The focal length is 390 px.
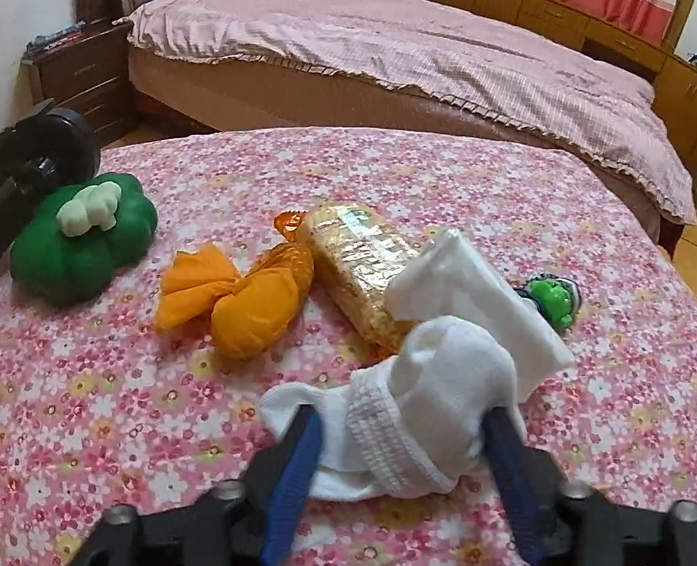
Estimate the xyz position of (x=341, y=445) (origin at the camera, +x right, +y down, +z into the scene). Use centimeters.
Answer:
(-0.3, 4.7, 10.7)

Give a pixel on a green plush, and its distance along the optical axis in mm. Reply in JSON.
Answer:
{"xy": [84, 243], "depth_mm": 160}

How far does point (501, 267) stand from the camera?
198 millimetres

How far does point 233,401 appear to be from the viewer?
136mm

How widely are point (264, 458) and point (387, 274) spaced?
0.305ft

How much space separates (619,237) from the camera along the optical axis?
235mm

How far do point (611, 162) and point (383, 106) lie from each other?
475 millimetres

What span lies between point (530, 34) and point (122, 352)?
2.21 meters

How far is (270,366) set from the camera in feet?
0.49

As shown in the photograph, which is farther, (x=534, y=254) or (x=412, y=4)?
(x=412, y=4)

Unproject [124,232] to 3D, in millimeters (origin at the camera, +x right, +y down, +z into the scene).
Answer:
(-114, -27, 175)

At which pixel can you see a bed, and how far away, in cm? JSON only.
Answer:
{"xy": [412, 52], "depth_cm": 80.4}

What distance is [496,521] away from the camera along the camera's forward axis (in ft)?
0.35

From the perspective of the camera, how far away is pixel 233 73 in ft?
3.22

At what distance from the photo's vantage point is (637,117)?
2.110 ft

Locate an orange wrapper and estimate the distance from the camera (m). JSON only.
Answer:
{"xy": [246, 295], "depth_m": 0.139}

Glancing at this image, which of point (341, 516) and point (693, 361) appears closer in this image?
point (341, 516)

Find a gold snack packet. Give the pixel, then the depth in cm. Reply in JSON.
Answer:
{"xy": [360, 255], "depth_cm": 16.5}

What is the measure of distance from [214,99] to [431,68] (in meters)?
0.69

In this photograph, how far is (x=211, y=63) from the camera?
1.00 m

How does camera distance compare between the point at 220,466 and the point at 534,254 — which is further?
the point at 534,254

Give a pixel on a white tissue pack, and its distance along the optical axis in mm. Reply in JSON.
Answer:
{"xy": [475, 295], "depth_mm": 121}

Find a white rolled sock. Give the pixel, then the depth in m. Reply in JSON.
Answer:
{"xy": [424, 409], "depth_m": 0.099}
